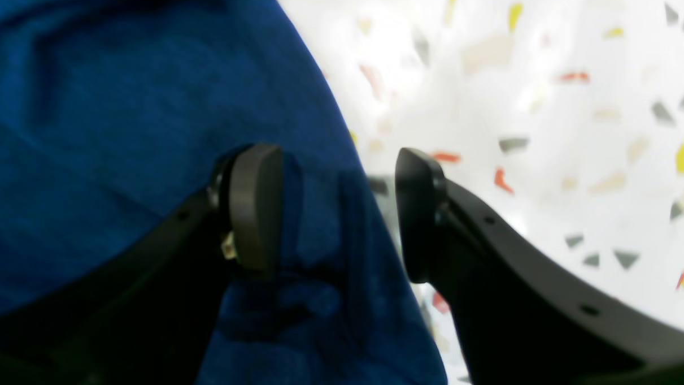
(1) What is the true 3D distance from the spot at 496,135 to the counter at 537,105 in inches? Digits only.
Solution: 0.7
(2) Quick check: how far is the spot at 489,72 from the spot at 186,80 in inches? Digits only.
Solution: 4.6
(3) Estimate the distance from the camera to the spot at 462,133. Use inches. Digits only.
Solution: 4.8
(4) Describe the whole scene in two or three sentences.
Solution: A dark blue piece of fabric lies across a white surface speckled with yellow, orange, beige and grey chips. Two black gripper fingers reach in from the bottom of the view, over the fabric and its edge.
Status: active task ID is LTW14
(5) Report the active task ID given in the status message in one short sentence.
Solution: The active task ID is LTW14.
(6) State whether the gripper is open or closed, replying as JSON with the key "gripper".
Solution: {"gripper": "open"}
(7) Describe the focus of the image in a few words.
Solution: Slightly soft and blurry
